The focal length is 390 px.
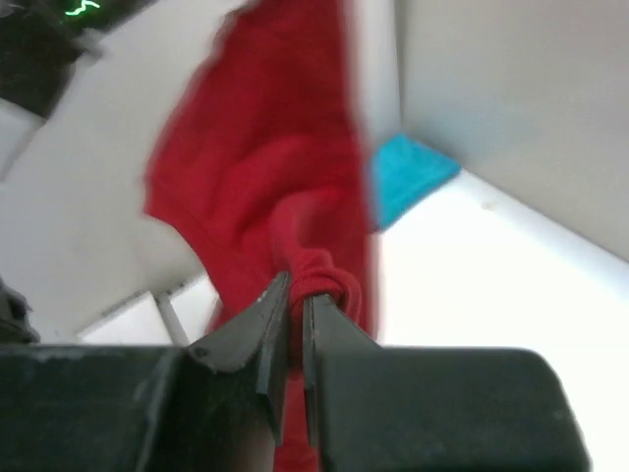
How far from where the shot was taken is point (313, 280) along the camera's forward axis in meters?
0.12

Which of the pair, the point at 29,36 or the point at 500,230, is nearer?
the point at 29,36

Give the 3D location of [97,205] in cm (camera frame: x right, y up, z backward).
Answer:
(-36.6, 6.2, -64.4)

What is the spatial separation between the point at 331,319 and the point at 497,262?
69.3cm

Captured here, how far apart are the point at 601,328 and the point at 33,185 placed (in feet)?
2.94

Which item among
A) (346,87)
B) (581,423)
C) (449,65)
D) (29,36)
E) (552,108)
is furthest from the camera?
(449,65)

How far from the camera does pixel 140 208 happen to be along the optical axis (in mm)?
692

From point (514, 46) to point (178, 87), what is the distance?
1.756ft

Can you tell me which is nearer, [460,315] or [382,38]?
[460,315]

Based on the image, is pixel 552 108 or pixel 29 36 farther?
pixel 552 108

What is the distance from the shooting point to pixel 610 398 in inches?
20.85

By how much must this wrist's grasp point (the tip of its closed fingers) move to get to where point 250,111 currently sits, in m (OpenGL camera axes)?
(-0.029, 0.087, -0.058)

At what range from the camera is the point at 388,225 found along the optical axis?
81.4 centimetres

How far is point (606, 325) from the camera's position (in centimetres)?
59.2

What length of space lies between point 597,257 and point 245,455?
790 mm

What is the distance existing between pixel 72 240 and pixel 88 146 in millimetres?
178

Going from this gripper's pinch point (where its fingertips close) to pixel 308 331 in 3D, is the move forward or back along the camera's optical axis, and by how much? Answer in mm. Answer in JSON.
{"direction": "back", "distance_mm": 57}

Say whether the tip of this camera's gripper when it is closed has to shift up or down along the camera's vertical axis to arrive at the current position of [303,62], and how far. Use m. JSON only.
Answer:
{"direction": "up", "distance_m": 0.110}

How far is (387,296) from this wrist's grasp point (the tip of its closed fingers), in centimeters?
58.1

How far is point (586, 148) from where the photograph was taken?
1.965 feet

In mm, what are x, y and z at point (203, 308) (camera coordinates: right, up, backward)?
(-224, -134, -775)

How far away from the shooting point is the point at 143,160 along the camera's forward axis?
0.64 metres

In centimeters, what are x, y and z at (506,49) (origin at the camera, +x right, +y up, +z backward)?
(31.1, 31.1, -61.7)

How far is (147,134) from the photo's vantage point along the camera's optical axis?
61.8 cm

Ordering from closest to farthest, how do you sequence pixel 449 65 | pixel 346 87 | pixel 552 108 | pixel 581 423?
pixel 346 87
pixel 581 423
pixel 552 108
pixel 449 65

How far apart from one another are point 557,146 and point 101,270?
84.5 centimetres

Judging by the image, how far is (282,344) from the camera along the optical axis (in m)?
0.10
